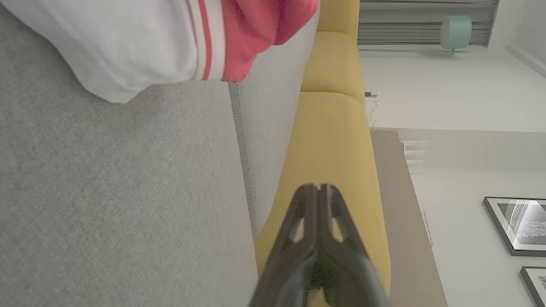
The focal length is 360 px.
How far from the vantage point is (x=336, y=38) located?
8.718ft

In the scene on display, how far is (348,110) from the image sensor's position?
63.58 inches

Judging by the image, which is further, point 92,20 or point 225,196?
point 225,196

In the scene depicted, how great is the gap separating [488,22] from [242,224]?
407.8cm

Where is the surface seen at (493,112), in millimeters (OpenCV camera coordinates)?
(1461, -275, 2249)

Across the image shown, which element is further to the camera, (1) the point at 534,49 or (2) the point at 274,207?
(1) the point at 534,49

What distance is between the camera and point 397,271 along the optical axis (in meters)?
1.211

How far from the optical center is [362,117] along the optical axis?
5.323ft

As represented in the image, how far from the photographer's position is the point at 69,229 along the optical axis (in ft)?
0.605

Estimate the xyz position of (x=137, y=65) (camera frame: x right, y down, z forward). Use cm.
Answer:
(-6.2, -4.1, 17.7)

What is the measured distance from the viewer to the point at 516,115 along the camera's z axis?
86.32 inches

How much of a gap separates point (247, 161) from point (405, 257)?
837mm

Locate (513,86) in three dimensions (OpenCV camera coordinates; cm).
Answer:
(188.4, -53.6, 263.8)

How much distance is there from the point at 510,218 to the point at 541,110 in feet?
3.356

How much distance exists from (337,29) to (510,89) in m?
1.415

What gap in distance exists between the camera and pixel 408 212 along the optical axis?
4.842 ft

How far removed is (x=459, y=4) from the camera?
3.488 m

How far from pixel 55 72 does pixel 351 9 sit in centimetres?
288.9

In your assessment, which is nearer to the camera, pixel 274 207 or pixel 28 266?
pixel 28 266

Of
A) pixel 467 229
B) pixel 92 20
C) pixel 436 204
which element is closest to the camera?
pixel 92 20

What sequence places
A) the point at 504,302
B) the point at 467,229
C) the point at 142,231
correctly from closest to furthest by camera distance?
the point at 142,231
the point at 504,302
the point at 467,229

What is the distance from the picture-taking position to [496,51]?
348.3 cm

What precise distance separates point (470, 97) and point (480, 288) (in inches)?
61.91
